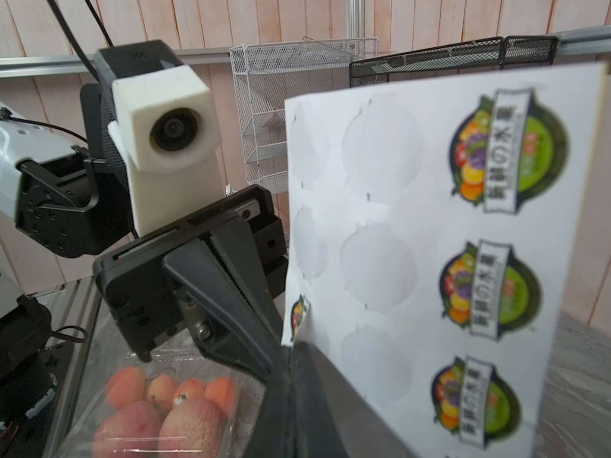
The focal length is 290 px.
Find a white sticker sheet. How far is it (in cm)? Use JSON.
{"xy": [439, 171], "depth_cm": 7.1}
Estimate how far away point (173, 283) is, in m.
0.141
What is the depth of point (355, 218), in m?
0.089
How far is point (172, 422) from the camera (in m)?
0.301
